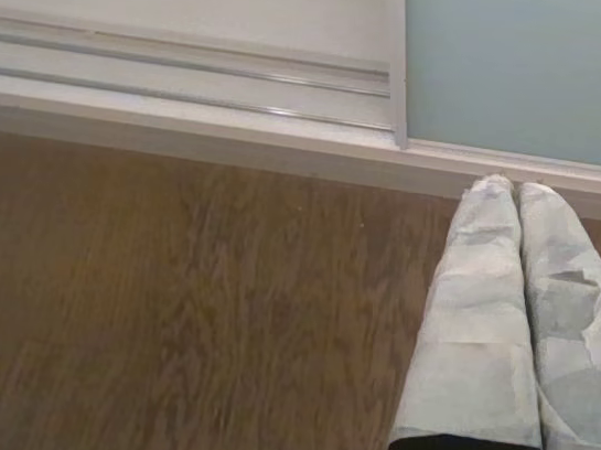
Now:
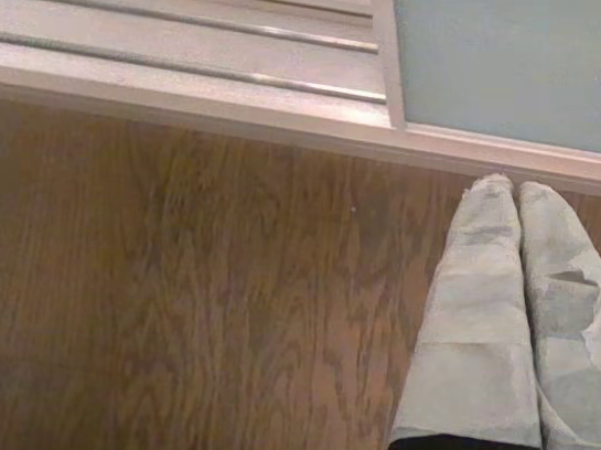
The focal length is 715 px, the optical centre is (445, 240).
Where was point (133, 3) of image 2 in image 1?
[197, 61]
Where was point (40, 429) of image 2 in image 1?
[81, 405]
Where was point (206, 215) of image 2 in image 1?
[240, 229]
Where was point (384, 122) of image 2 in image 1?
[390, 145]
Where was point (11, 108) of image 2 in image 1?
[86, 149]
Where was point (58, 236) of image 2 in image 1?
[114, 246]
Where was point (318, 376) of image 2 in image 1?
[329, 359]
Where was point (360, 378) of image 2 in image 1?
[365, 361]
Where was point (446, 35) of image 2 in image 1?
[438, 30]
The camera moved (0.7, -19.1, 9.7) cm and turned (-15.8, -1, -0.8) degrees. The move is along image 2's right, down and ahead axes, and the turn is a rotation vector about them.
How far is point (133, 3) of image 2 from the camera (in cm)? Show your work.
In image 1: (197, 61)
Lens distortion: small
With the camera's turn undone = (197, 61) rotated by (15.8, 1, 0.8) degrees = (187, -172)
Disparity in y = -172 − 3 = -175 px
Pixels from centre = -172 − 240 = -412 px
Depth = (focal length × move down − pixels from centre × move ahead) / disparity = (715 × (-19.1) − (-412) × 9.7) / (-175) = (-13656.5 − (-3996.4)) / (-175) = -9660.1 / (-175) = 55.2 cm
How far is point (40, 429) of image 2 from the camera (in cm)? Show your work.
In image 1: (81, 405)
Lens distortion: small
With the camera's turn undone = (81, 405) rotated by (15.8, 1, 0.8) degrees = (104, 200)
Disparity in y = 200 − 429 = -229 px
Pixels from centre = 200 − 240 = -40 px
Depth = (focal length × move down − pixels from centre × move ahead) / disparity = (715 × (-19.1) − (-40) × 9.7) / (-229) = (-13656.5 − (-388)) / (-229) = -13268.5 / (-229) = 57.9 cm
